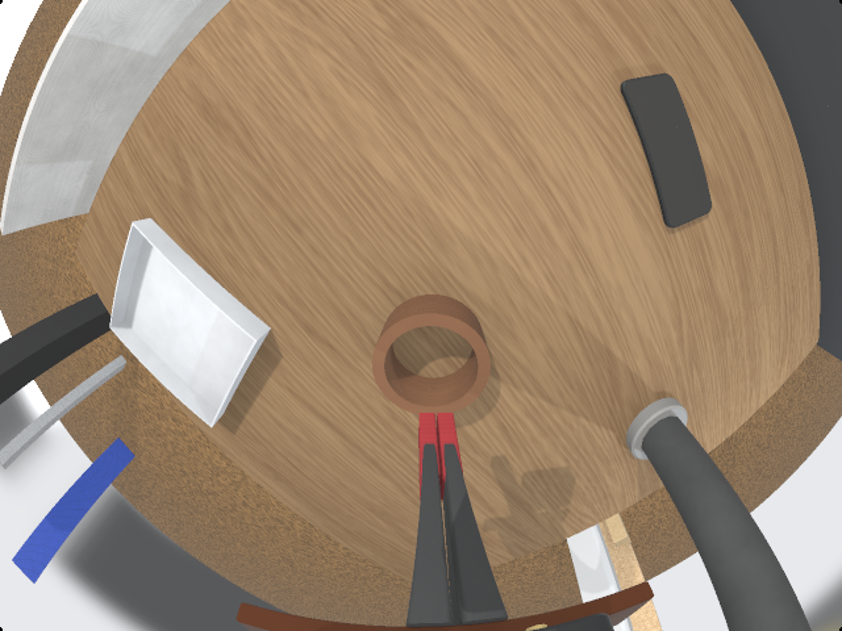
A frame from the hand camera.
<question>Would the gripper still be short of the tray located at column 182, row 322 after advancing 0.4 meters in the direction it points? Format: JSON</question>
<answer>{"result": false}</answer>
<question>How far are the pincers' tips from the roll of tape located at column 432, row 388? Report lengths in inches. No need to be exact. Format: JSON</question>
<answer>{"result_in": 6}</answer>
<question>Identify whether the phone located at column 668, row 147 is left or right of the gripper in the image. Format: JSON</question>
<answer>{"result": "right"}</answer>
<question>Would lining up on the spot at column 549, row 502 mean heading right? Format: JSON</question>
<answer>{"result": true}</answer>
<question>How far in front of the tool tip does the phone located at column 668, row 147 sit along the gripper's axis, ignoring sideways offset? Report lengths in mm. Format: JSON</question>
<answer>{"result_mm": 132}</answer>
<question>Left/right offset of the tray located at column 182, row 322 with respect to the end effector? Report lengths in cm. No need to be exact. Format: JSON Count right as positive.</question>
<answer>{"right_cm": -28}</answer>
